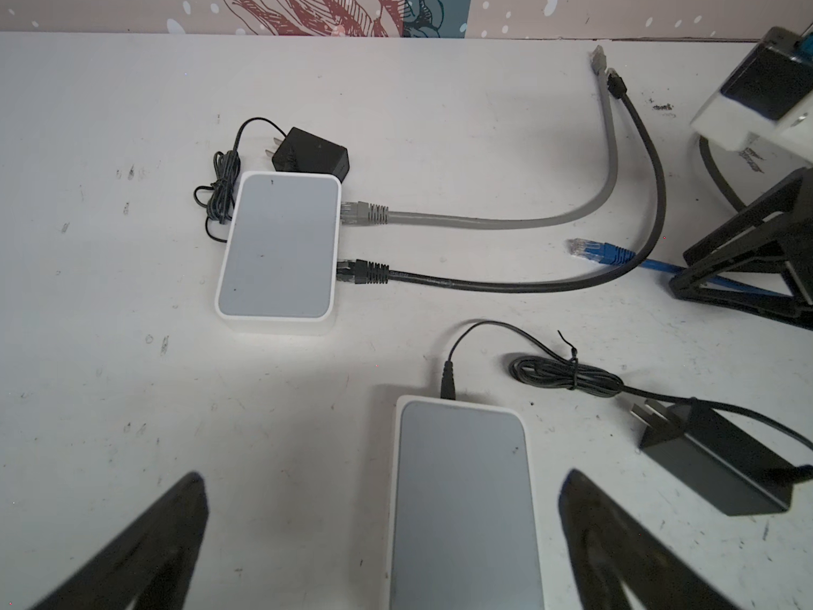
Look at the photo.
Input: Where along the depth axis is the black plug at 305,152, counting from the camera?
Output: 11.0 inches
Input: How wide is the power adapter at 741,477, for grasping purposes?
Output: 1.6 inches
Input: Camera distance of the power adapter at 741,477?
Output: 6.8 inches
